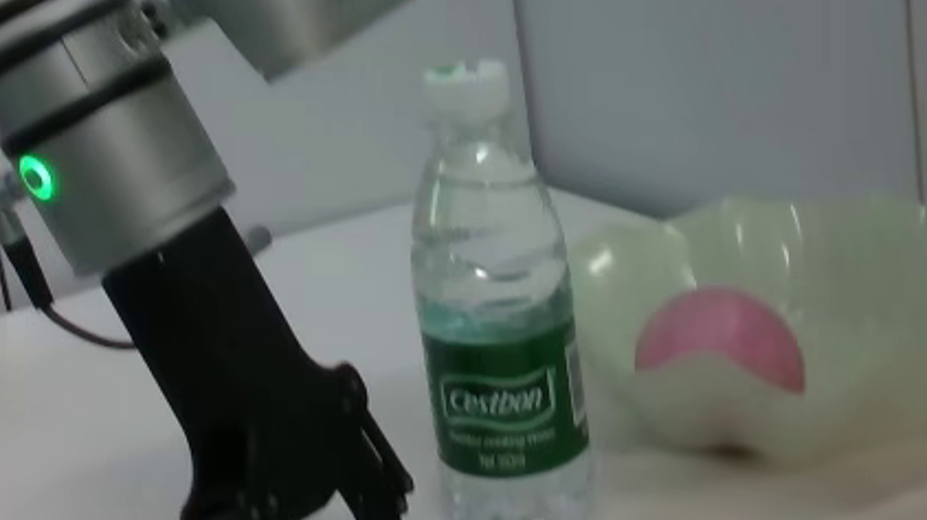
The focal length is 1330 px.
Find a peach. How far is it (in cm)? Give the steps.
Pixel: (721, 345)
Opposite edges: (648, 322), (798, 345)
Size in pixels = sqrt((798 - 648)^2 + (345 - 322)^2) = 152 px
True size ≈ 6.0 cm
Distance from the camera = focal length * true size / size in pixels = 1330 * 6.0 / 152 = 52.5 cm
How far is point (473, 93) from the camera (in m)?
0.474
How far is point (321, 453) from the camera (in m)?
0.415
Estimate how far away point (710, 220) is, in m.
0.685
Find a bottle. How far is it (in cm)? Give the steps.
Pixel: (504, 365)
Opposite edges: (418, 313), (570, 292)
Size in pixels = sqrt((570 - 418)^2 + (313 - 292)^2) = 153 px
True size ≈ 5.7 cm
Distance from the camera = focal length * true size / size in pixels = 1330 * 5.7 / 153 = 49.5 cm
